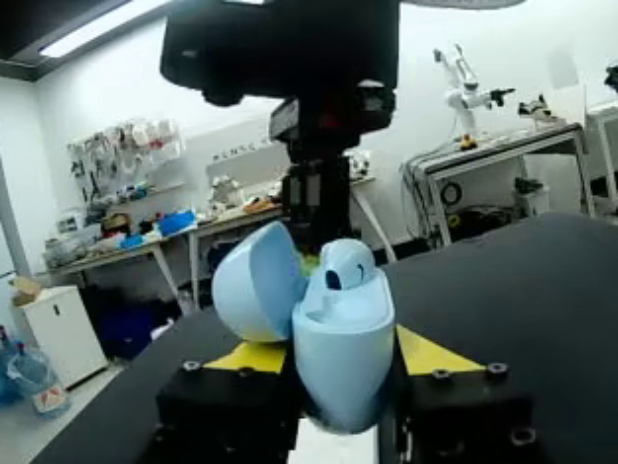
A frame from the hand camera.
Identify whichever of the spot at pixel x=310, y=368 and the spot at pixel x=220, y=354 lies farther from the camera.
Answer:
the spot at pixel x=220, y=354
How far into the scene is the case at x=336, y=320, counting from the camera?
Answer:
around 0.3 feet
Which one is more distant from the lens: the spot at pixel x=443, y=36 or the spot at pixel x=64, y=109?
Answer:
the spot at pixel x=64, y=109
